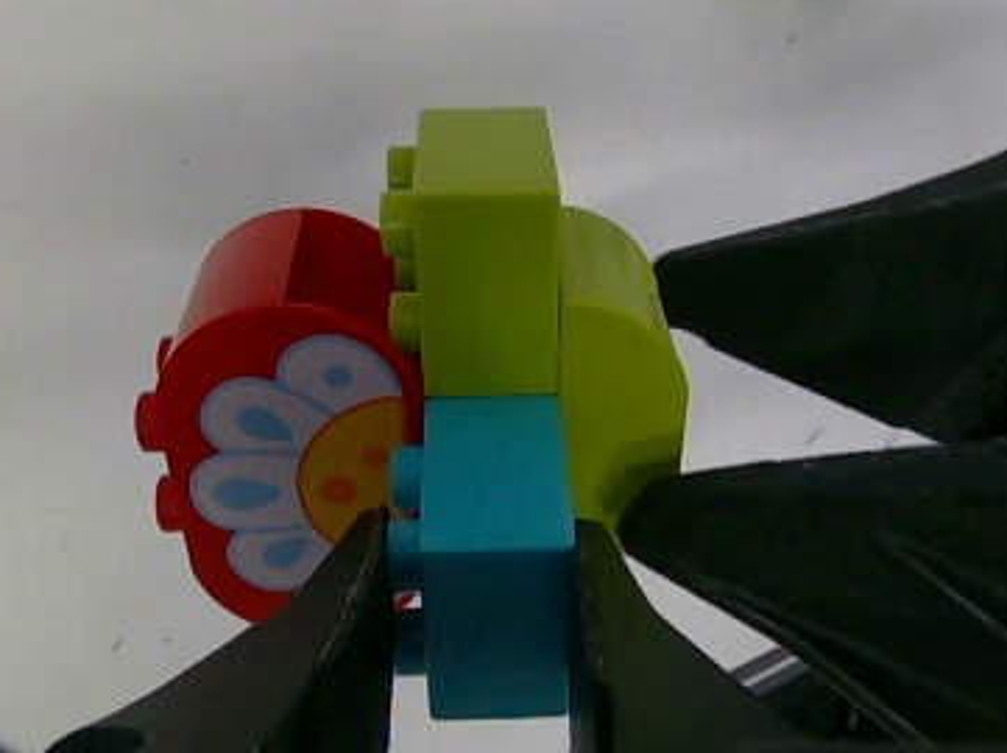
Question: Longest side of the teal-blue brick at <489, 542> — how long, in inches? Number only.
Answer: 1.7

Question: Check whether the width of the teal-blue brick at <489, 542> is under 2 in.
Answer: Yes.

